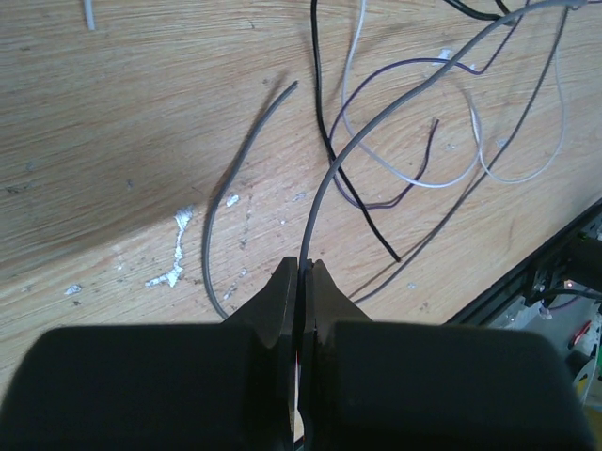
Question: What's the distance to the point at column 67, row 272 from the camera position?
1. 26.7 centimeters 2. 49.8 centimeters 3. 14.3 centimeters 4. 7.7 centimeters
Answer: 3.

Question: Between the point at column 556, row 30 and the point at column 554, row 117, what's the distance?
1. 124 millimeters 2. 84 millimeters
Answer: 2.

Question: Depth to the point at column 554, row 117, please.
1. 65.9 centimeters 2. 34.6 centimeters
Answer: 2.

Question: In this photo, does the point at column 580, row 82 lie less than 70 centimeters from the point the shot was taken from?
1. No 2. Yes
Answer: 2.

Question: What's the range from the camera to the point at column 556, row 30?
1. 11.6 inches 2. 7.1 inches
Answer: 1.

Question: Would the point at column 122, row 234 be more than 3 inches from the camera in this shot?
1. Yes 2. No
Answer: 1.

